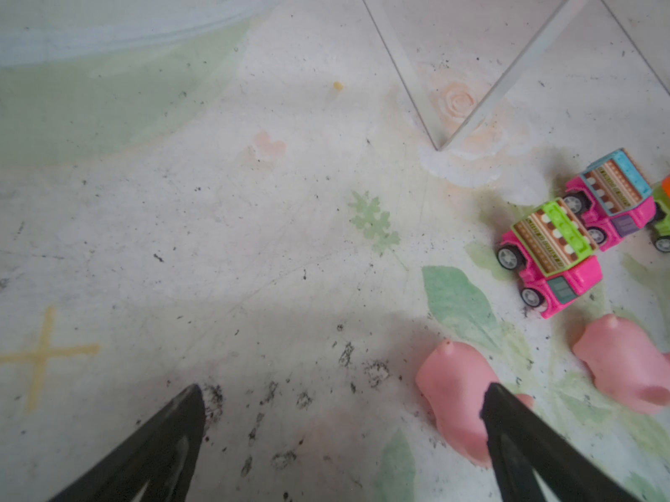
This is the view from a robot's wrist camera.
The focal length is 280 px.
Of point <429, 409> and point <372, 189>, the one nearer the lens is point <429, 409>.
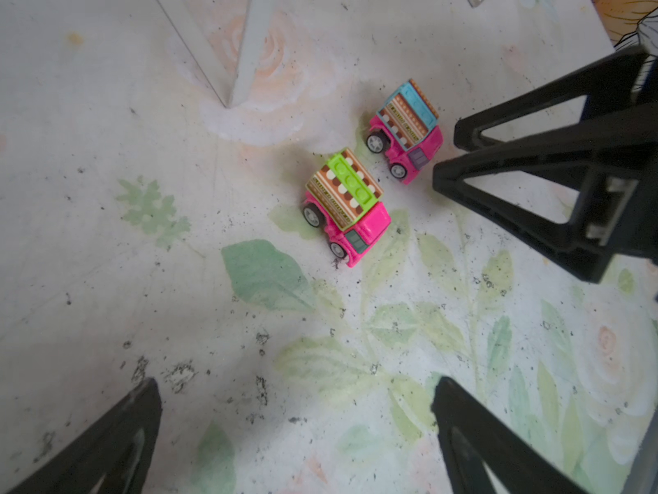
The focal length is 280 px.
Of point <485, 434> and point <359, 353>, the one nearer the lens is point <485, 434>.
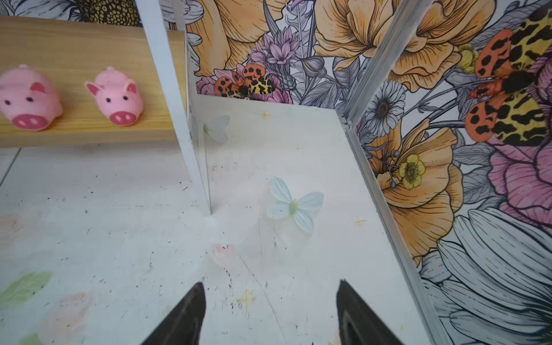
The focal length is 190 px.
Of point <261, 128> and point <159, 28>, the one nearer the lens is point <159, 28>.
